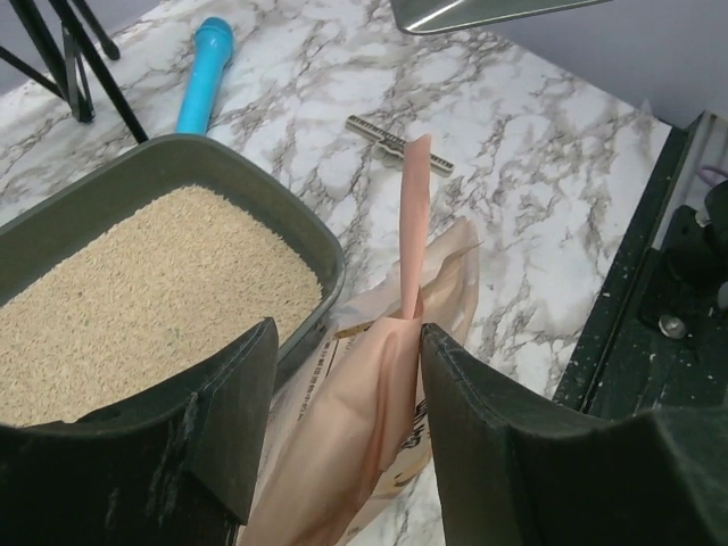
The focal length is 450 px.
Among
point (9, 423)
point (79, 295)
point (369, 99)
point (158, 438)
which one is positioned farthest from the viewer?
point (369, 99)

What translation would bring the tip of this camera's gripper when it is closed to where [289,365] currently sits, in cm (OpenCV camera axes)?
(-6.7, 6.4, 27.3)

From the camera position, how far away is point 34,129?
507 mm

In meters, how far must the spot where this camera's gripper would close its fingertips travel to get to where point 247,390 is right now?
0.045

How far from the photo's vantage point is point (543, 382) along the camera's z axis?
45.0 centimetres

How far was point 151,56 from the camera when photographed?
58.3cm

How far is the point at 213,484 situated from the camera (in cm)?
8.8

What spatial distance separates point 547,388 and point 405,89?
431mm

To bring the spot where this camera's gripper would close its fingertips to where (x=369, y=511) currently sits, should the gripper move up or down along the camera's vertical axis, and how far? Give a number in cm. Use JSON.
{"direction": "down", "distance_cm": 14.4}

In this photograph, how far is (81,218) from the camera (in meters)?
0.428

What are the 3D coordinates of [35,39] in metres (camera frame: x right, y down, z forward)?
(-0.317, -0.229, 0.422)

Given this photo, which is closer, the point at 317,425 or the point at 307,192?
the point at 317,425

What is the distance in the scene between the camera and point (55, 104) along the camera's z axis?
0.527 m

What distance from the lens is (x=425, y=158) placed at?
0.151 m

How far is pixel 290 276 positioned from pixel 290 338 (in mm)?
102

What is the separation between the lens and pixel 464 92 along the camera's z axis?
630mm

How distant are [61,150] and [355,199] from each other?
13.24 inches

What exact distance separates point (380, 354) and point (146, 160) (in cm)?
40.8

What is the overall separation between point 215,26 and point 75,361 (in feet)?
1.420

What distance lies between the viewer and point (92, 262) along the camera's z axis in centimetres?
43.6

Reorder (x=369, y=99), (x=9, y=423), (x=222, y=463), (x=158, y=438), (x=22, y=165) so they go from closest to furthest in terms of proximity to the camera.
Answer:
(x=158, y=438) → (x=222, y=463) → (x=9, y=423) → (x=22, y=165) → (x=369, y=99)

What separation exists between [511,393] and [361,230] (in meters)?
0.423

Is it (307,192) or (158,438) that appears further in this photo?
(307,192)

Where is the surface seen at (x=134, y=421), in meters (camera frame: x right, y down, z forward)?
(-0.037, 0.023, 0.071)

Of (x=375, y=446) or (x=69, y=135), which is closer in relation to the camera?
(x=375, y=446)

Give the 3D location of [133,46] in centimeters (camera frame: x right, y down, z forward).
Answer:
(-31.1, -31.0, 58.7)

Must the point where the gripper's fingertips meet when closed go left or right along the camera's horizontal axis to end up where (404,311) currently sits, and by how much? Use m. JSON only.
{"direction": "right", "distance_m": 0.018}
